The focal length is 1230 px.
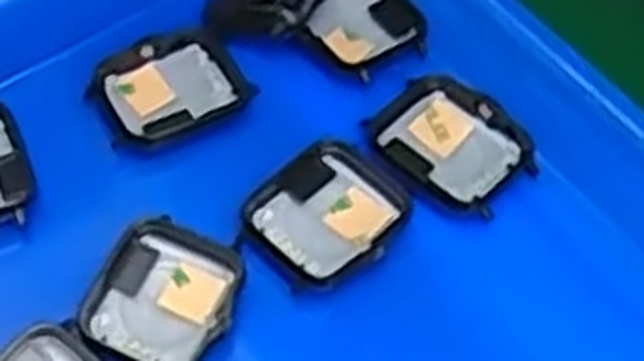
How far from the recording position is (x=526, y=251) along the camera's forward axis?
0.366m

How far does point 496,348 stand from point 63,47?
165mm

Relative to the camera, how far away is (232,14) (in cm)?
39.6

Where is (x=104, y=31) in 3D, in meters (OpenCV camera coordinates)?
(-0.071, -0.049, 0.399)

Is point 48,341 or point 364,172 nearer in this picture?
point 48,341

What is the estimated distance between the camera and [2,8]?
1.246 feet

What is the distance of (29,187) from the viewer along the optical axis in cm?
35.9

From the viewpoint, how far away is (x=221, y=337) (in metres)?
0.336

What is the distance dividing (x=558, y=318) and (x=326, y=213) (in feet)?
0.236

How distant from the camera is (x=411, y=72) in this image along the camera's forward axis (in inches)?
15.38

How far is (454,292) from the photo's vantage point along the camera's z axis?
35.7 centimetres

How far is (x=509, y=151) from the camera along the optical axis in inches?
14.94

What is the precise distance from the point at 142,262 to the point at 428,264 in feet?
0.269

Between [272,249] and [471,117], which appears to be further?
[471,117]

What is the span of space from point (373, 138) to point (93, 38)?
9.8 centimetres

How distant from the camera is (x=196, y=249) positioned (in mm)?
353

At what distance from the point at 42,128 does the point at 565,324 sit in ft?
0.560

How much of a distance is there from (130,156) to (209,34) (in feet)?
0.161

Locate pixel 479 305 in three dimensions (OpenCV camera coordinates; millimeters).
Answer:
(44, 35, 357)

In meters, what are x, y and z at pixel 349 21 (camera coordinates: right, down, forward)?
(0.009, -0.053, 0.411)

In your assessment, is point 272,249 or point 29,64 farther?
point 29,64
